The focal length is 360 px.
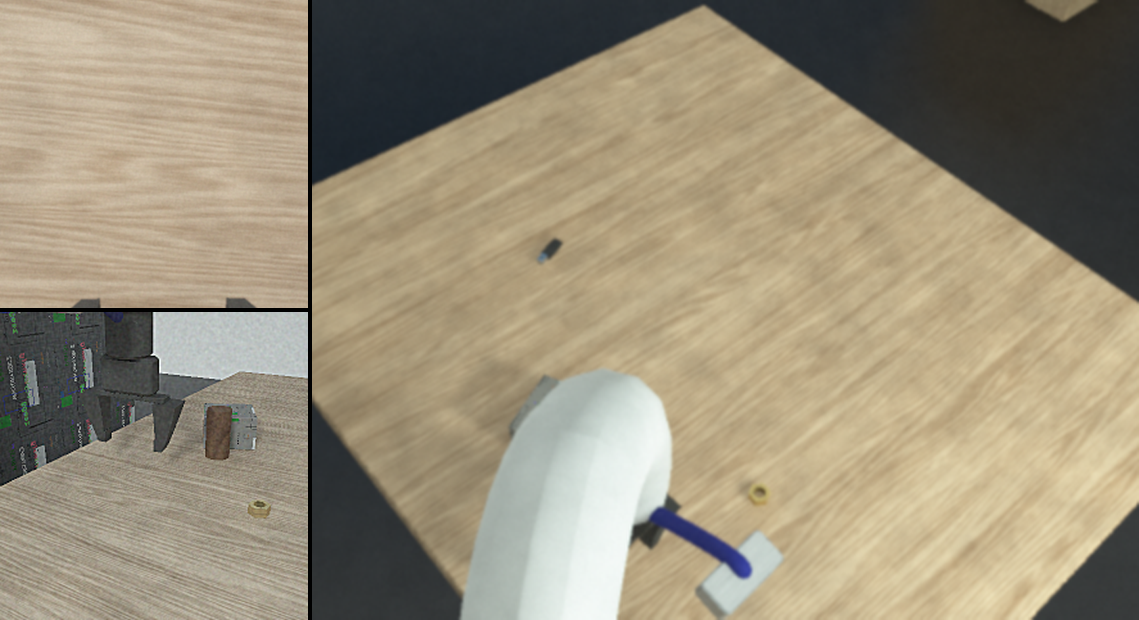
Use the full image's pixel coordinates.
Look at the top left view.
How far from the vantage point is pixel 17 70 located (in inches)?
7.40

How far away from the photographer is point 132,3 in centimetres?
18.1

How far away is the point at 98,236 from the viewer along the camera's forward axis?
211mm

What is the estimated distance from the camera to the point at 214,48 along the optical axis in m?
0.19

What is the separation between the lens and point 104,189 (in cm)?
20.4

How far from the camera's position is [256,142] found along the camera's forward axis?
0.650 feet

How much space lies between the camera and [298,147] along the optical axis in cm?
19.9

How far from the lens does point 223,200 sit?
20.6 centimetres

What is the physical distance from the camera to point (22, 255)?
0.21m

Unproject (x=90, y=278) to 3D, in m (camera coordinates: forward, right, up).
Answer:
(0.218, -0.038, -0.076)
